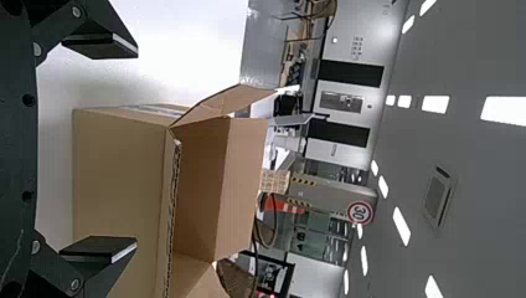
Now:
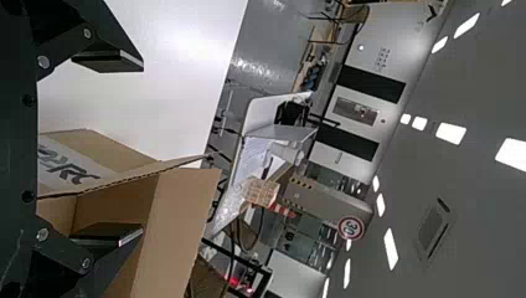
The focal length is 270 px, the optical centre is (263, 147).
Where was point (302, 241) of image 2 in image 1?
[314, 239]
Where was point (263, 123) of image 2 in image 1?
[264, 116]
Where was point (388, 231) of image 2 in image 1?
[396, 210]
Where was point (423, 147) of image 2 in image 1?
[412, 122]
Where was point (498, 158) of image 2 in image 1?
[483, 117]
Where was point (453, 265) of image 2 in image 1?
[463, 225]
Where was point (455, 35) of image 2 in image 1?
[421, 12]
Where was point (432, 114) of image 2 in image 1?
[414, 90]
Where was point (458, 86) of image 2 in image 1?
[433, 59]
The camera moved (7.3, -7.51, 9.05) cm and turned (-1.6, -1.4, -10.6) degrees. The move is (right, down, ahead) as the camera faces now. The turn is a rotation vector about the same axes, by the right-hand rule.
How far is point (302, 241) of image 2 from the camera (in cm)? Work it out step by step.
Same point in image 1: (314, 239)
Lens distortion: small
Corrected for the turn = (314, 239) rotated by (1.6, 1.4, 10.6) degrees = (303, 239)
Parallax in y = 239 - 241 = -2 px, too small to triangulate
Depth ≈ 1137.7 cm
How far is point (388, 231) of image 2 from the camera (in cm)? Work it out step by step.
Same point in image 1: (396, 210)
Lens distortion: small
Corrected for the turn = (396, 210) rotated by (1.6, 1.4, 10.6) degrees = (390, 227)
Parallax in y = 227 - 231 = -4 px, too small to triangulate
Depth ≈ 569.3 cm
